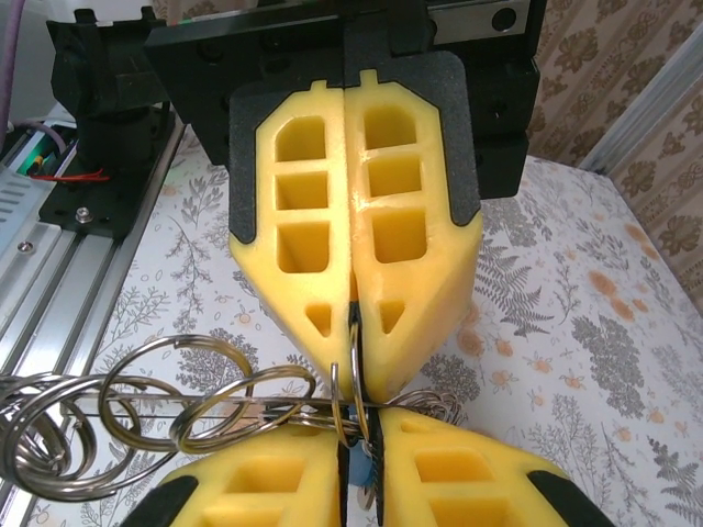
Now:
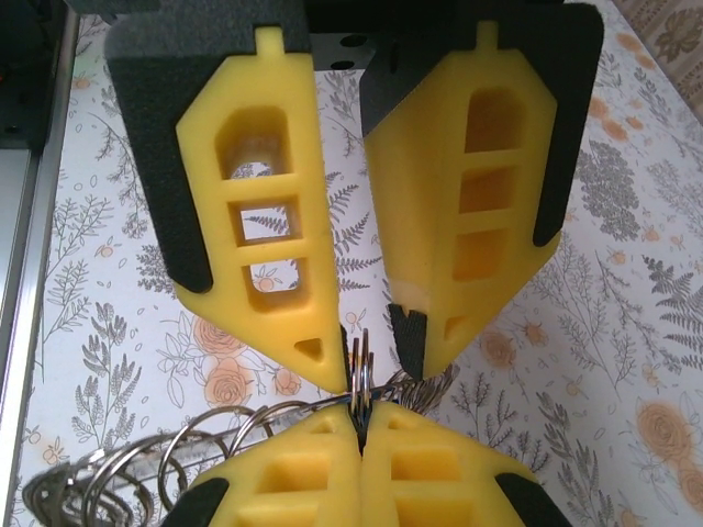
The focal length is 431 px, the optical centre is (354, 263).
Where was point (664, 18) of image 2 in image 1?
[665, 218]
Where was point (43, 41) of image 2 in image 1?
[150, 154]
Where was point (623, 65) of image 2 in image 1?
[630, 252]
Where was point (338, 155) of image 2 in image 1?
hidden
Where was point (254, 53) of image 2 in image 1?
moved
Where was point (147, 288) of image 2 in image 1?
[183, 383]
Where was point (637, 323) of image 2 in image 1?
[642, 508]
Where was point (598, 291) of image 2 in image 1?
[603, 465]
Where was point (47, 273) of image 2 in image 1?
[99, 352]
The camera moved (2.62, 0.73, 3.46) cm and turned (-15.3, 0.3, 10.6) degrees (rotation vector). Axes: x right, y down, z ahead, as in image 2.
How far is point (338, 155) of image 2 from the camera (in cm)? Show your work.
Match in image 1: hidden, so can't triangulate
Estimated depth: about 38.8 cm
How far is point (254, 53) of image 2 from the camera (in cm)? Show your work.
Match in image 1: it moved, so can't triangulate
Estimated depth: about 5.9 cm
